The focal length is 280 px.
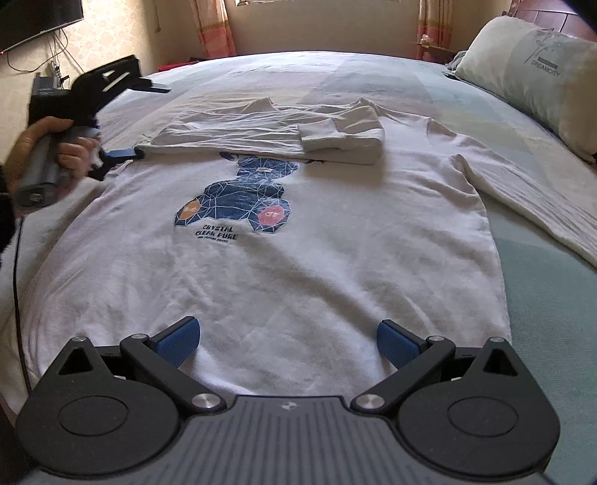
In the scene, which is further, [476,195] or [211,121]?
[211,121]

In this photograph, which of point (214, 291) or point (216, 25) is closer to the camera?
point (214, 291)

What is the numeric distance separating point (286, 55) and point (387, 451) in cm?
136.4

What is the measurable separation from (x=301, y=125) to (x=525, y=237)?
0.29 metres

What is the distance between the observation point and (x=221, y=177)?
10.94 inches

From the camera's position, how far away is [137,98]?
2.322ft

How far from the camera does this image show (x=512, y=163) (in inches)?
10.99

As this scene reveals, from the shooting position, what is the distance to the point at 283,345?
0.492 ft

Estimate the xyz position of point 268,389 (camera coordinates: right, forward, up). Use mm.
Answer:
(-12, 133, -69)

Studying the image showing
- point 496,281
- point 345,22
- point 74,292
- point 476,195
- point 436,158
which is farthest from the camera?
point 345,22

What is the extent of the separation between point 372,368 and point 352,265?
0.07 metres

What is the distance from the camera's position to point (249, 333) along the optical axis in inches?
6.15

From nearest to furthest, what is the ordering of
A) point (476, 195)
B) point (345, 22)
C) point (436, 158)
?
1. point (476, 195)
2. point (436, 158)
3. point (345, 22)

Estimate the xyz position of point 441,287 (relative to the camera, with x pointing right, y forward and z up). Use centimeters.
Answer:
(10.0, 16.4, -2.1)

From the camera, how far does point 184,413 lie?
0.06 metres

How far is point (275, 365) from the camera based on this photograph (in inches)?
5.60

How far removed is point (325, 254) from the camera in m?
0.19

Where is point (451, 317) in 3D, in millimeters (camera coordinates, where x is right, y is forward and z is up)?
(100, 149, -38)

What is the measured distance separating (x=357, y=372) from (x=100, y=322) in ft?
0.58

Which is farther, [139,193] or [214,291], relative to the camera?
[139,193]

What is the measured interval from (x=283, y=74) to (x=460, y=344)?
2.504 ft

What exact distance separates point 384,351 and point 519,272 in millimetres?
140

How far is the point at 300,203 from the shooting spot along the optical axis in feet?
0.76
